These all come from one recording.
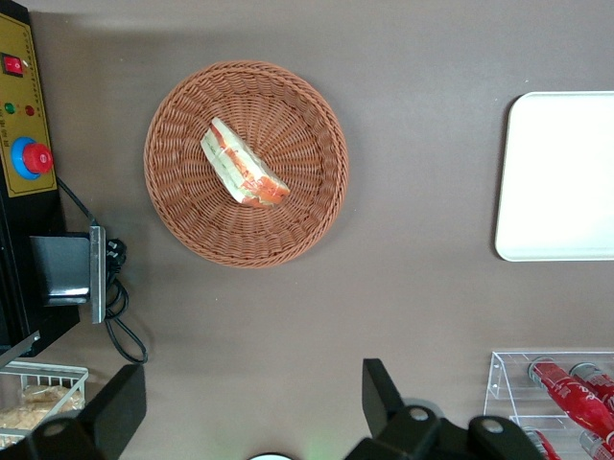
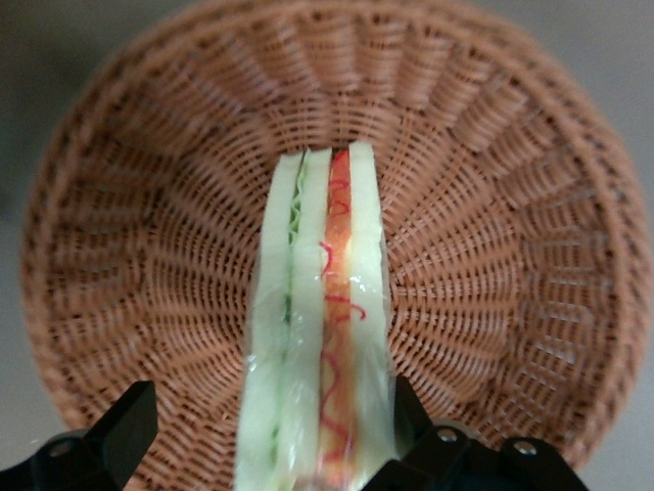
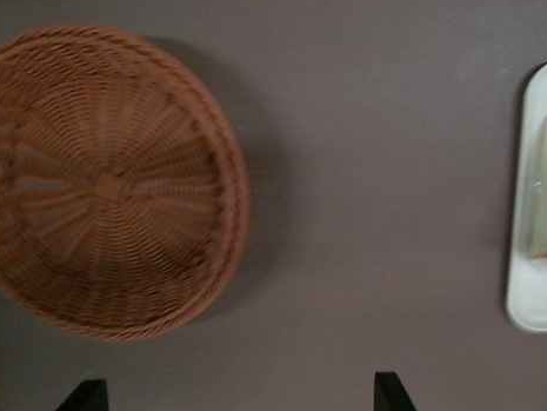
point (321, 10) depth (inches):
16.3
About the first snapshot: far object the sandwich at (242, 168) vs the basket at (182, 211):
basket
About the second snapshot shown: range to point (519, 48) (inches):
6.1
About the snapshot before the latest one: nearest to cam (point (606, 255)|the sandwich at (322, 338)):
sandwich at (322, 338)
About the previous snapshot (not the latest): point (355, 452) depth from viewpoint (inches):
4.9
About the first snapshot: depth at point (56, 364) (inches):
26.4
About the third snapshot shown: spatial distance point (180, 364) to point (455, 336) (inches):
12.1
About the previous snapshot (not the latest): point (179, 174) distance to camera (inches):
8.4
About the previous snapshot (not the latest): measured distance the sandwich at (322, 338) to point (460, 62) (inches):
5.0
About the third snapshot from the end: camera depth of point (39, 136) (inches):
21.3
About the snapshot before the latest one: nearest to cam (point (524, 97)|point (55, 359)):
point (524, 97)
